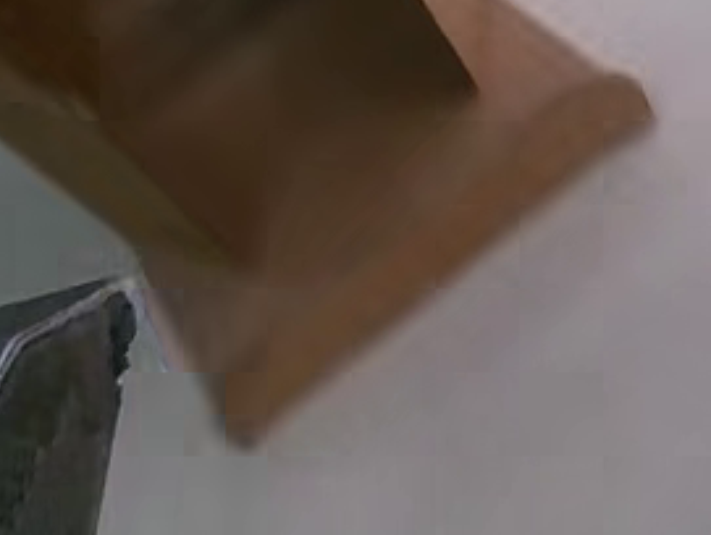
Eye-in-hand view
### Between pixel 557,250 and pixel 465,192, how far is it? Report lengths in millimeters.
about 21 millimetres

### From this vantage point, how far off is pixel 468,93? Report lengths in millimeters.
about 214 millimetres

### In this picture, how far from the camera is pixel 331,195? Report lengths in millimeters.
about 217 millimetres

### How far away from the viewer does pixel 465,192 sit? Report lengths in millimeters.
about 199 millimetres

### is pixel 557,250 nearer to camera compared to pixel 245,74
yep

